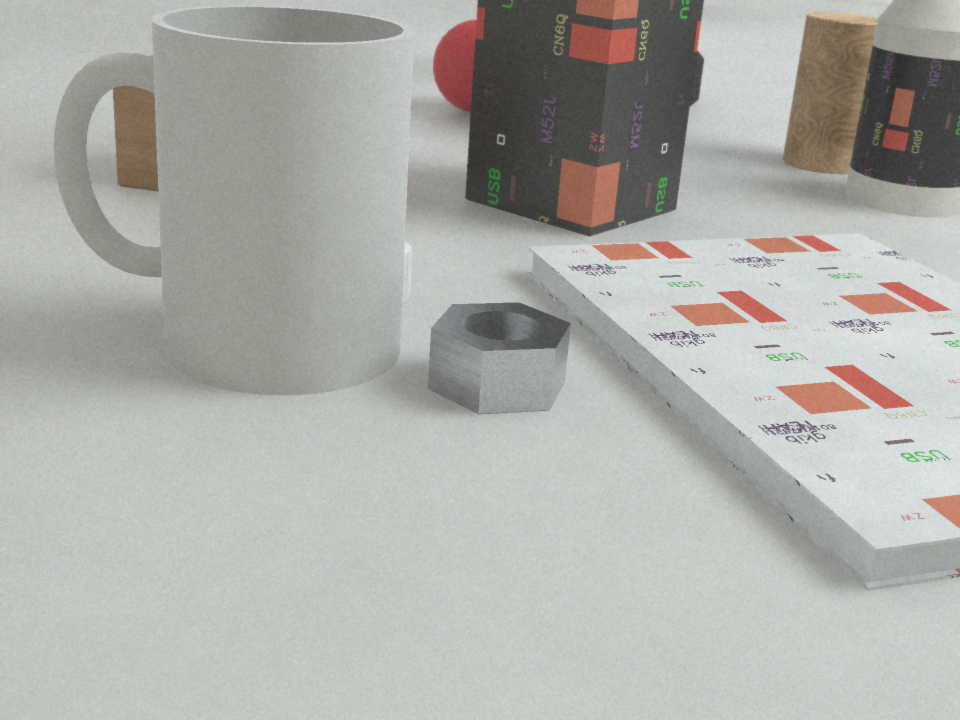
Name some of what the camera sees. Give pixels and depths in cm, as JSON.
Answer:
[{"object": "cylinder", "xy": [829, 91], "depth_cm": 65.5}, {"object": "mug", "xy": [264, 191], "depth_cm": 33.5}]

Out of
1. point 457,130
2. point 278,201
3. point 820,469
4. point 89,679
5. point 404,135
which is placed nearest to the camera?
point 89,679

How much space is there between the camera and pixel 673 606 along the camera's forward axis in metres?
0.271

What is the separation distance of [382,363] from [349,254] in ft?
0.137

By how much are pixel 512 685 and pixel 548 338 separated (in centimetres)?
13.9

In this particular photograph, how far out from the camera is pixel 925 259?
1.746ft

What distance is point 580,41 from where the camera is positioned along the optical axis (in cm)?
50.6

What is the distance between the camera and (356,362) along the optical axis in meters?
0.366

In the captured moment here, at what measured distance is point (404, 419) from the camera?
1.148 feet

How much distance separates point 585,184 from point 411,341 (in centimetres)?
15.4

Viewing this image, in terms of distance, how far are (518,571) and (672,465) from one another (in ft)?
0.239

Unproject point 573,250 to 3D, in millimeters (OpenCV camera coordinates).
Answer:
(37, -43, 472)

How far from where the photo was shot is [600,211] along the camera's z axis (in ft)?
1.737

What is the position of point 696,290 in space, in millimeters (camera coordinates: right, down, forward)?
(79, -25, 438)

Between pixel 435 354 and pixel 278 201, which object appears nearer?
pixel 278 201

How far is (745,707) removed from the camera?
0.788 ft

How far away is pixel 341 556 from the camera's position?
28.1 cm

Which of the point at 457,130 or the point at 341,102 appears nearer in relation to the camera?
the point at 341,102
